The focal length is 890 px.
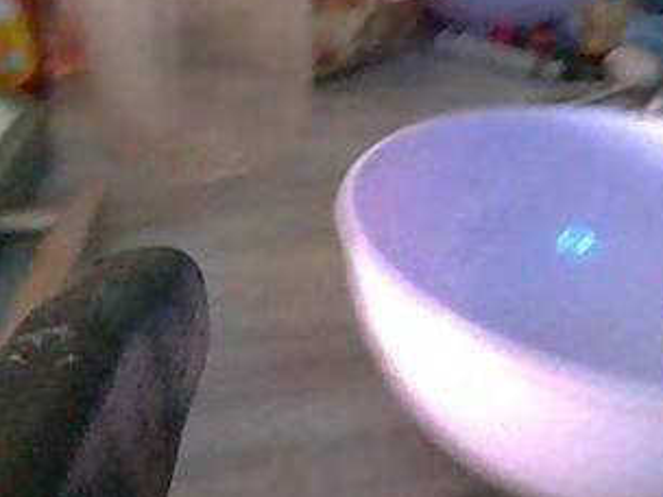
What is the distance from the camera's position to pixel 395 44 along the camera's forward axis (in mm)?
478

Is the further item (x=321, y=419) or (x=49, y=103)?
(x=49, y=103)

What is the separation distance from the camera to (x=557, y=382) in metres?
0.147

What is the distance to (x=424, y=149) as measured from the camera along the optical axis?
0.236 metres

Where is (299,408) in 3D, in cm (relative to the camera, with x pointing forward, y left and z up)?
(22.4, 0.8, -4.0)

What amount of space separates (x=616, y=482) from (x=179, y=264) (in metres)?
0.102

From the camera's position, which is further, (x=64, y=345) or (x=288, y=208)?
(x=288, y=208)

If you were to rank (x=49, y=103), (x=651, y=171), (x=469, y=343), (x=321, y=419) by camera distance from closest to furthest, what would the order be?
(x=469, y=343) → (x=321, y=419) → (x=651, y=171) → (x=49, y=103)

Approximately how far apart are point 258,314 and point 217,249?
4.1 cm

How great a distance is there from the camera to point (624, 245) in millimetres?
249

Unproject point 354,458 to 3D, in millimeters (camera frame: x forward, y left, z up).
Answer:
(209, -6, -49)

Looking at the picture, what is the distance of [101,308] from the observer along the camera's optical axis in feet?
0.263

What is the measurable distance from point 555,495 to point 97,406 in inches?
4.88

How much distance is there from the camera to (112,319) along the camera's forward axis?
0.079 m

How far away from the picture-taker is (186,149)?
13.24 inches

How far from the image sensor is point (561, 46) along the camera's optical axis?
0.506 meters

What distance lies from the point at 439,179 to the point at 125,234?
116 mm

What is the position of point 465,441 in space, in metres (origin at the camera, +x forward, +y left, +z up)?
(0.173, -0.026, -0.038)

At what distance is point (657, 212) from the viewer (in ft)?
0.817

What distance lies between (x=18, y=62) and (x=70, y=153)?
59 mm

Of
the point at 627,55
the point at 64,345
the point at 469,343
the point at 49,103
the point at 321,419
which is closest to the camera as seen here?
the point at 64,345

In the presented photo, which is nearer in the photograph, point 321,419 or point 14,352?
point 14,352

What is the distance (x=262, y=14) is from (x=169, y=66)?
4.2cm
